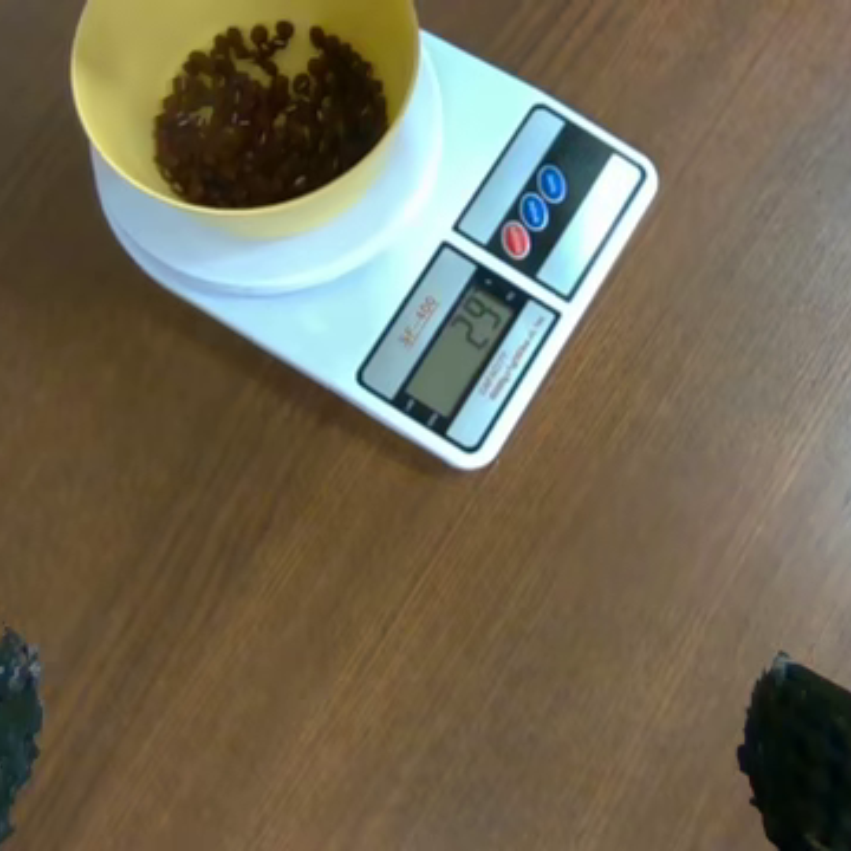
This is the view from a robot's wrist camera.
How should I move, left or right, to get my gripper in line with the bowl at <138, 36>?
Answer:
left
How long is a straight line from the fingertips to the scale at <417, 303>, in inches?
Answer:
around 8.8 inches
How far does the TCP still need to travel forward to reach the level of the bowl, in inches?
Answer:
around 9.7 inches
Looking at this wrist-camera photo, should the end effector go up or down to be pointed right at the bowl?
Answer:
up
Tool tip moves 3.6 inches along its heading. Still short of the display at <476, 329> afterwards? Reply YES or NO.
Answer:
YES
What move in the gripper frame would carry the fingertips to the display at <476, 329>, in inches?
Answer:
right: 1.1 inches, down: 1.1 inches, forward: 8.6 inches
